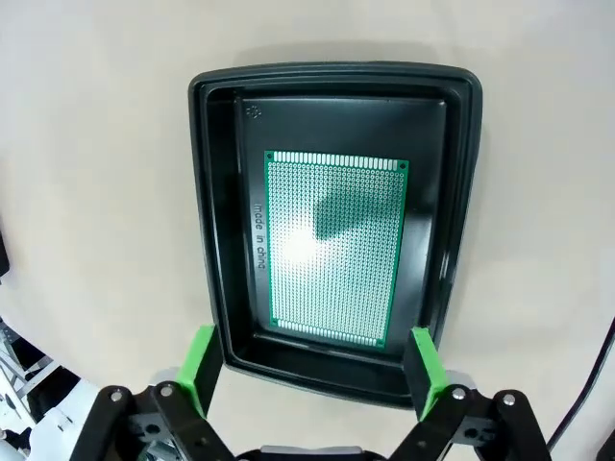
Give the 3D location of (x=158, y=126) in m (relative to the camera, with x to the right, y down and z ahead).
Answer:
(-0.101, -0.076, 0.209)

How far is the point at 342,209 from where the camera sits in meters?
0.190

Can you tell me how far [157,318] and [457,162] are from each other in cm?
26.6

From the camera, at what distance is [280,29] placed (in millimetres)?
164

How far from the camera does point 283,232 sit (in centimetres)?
20.9

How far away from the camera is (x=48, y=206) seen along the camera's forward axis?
0.284 meters

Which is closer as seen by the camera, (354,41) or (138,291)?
(354,41)

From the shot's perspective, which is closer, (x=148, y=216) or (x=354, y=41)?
(x=354, y=41)

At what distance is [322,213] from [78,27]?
10.07 inches

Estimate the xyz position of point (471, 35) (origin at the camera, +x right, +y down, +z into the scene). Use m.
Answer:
(0.082, -0.102, 0.137)

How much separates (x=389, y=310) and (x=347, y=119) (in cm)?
11.5

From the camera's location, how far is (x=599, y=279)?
0.512 feet

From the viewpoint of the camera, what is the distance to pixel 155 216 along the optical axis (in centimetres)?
23.8

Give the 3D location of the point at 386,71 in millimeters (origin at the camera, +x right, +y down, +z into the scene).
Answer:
(33, -70, 130)

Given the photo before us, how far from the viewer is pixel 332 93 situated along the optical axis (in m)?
0.165

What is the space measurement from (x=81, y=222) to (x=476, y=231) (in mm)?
319

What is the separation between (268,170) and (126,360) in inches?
11.22

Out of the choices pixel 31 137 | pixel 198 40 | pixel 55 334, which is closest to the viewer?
pixel 198 40

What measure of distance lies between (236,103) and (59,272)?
30.0cm

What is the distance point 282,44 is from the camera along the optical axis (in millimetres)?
167

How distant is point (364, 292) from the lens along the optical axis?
20.5 centimetres

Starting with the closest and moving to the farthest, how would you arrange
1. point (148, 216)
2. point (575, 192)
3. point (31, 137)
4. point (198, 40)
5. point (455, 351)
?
point (575, 192) → point (198, 40) → point (455, 351) → point (148, 216) → point (31, 137)

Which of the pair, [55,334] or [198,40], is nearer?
[198,40]
